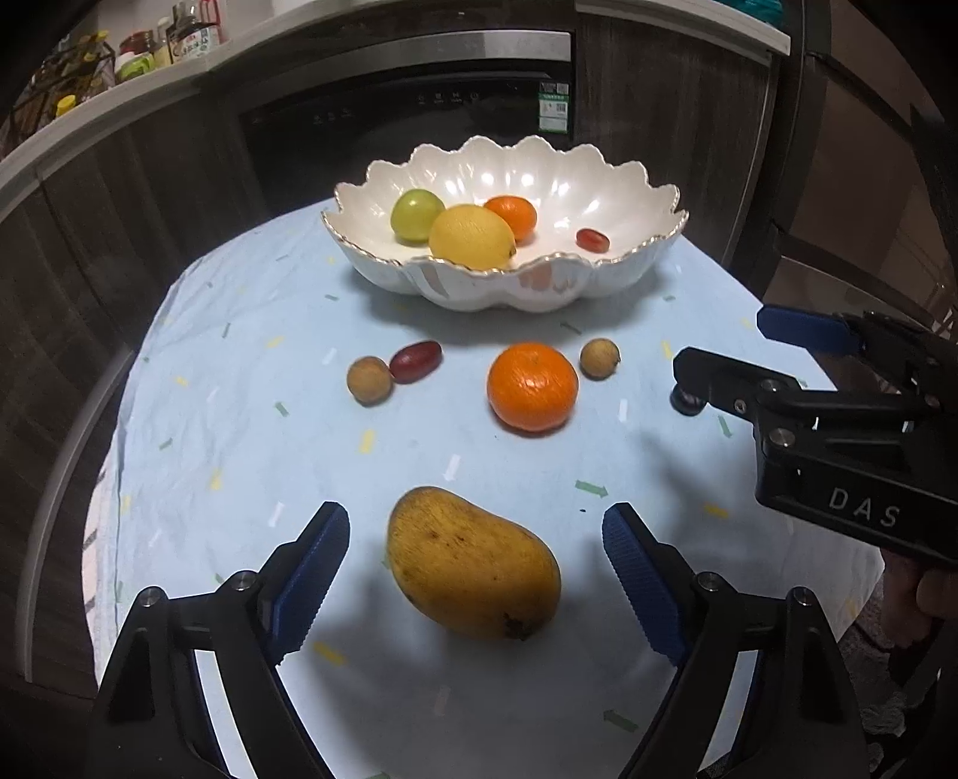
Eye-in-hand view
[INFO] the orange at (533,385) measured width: 4.3cm.
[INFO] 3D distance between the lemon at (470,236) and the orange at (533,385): 12.2cm.
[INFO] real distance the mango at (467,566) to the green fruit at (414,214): 26.4cm.
